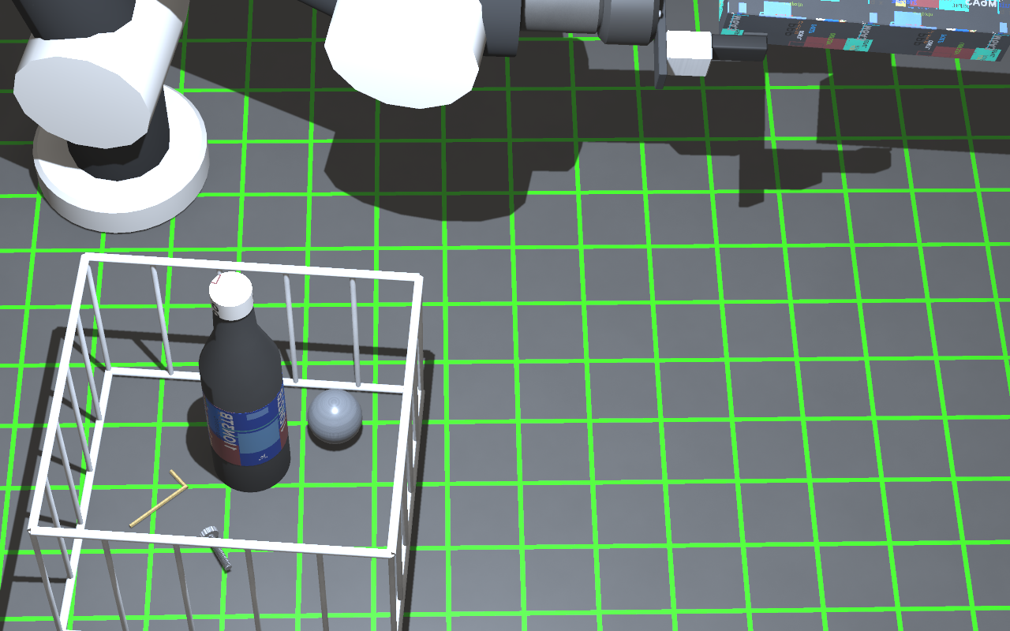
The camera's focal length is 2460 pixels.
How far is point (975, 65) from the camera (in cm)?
215.1
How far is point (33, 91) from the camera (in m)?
1.907
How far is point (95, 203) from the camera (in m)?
2.004
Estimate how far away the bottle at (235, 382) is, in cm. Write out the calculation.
Real size ≈ 5.8 cm
Endpoints: (201, 386), (281, 377)
Apparent size = √((281 − 201)² + (386 − 377)²) = 81 px
Distance from the camera = focal length × real size / apparent size = 2460 × 5.8 / 81 = 176.1 cm
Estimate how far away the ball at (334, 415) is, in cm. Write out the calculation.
Real size ≈ 4.2 cm
Endpoints: (334, 389), (334, 443)
Apparent size = 443 − 389 = 54 px
Distance from the camera = focal length × real size / apparent size = 2460 × 4.2 / 54 = 191.3 cm
